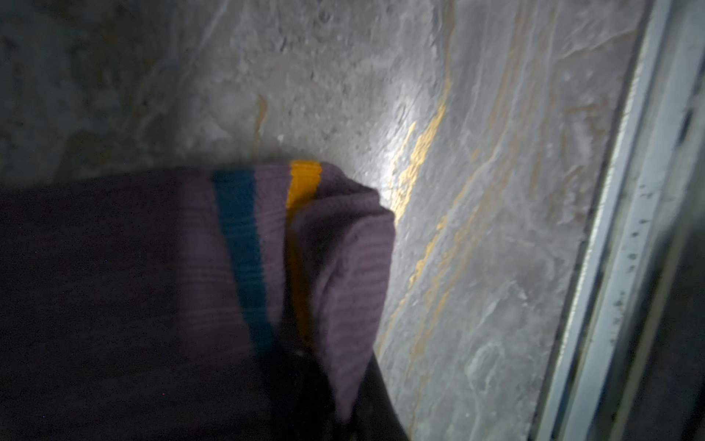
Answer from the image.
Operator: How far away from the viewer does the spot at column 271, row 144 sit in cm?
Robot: 7.5 cm
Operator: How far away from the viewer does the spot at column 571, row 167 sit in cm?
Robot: 10.7 cm
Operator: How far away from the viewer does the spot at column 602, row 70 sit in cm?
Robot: 10.1 cm
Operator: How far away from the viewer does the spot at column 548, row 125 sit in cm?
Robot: 10.0 cm
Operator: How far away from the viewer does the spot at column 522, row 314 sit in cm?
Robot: 11.6 cm
